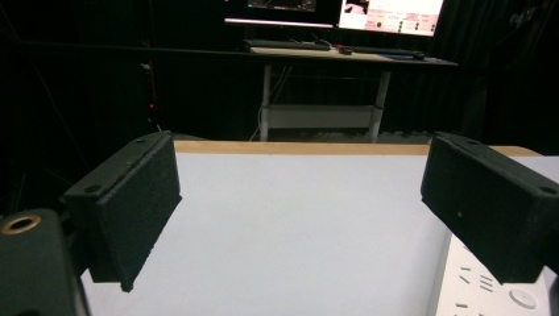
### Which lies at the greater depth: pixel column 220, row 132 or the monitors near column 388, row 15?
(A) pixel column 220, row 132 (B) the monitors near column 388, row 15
A

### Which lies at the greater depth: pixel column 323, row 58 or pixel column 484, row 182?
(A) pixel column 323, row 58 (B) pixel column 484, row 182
A

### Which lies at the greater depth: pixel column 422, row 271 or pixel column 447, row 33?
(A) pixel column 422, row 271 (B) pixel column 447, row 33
B

